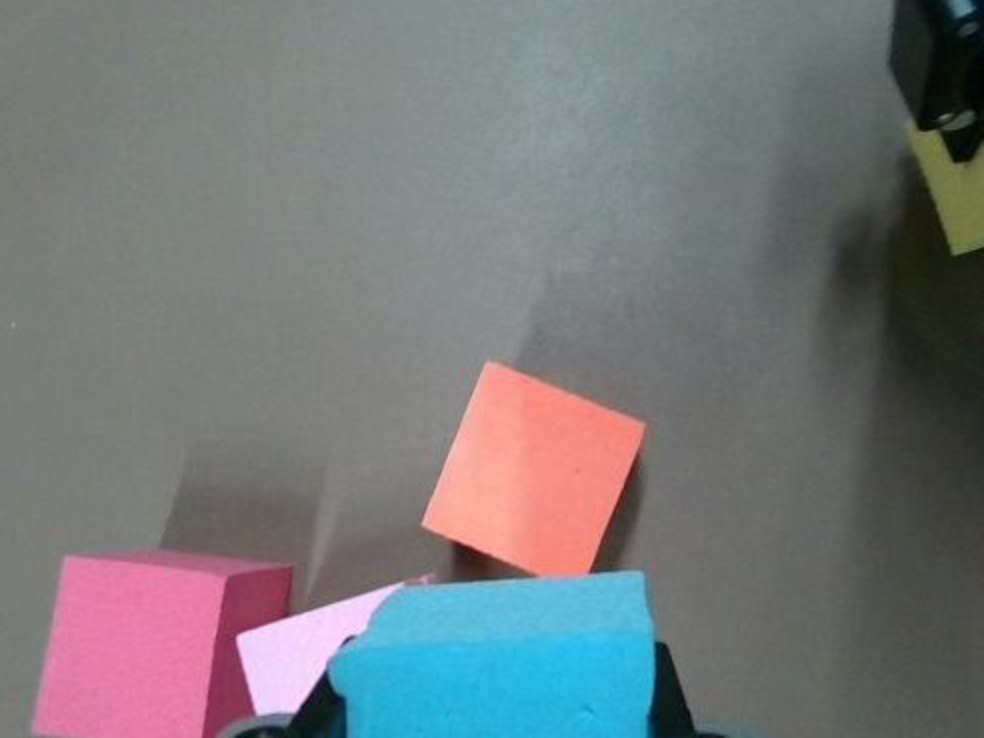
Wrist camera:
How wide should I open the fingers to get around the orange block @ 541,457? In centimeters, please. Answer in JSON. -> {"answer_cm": 5.8}
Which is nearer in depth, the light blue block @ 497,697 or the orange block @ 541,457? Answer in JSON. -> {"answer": "light blue block"}
